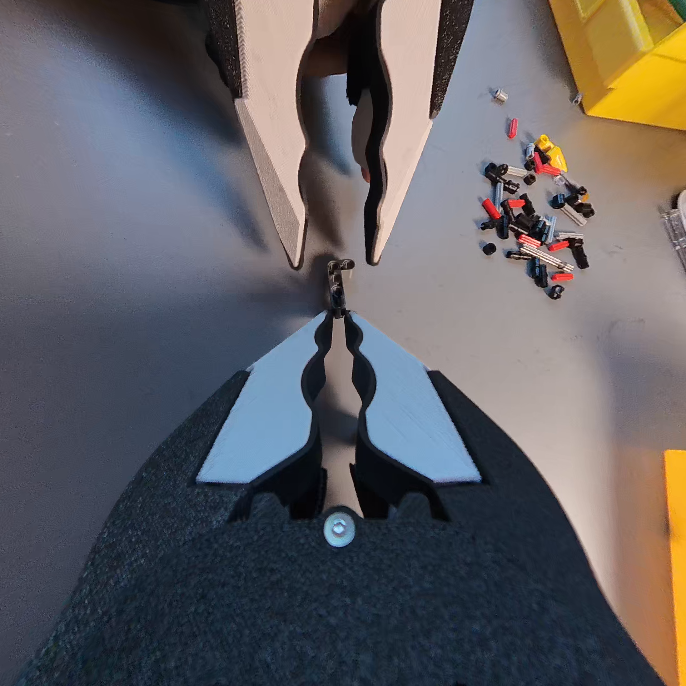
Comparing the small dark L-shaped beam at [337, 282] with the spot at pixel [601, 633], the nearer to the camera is the spot at pixel [601, 633].
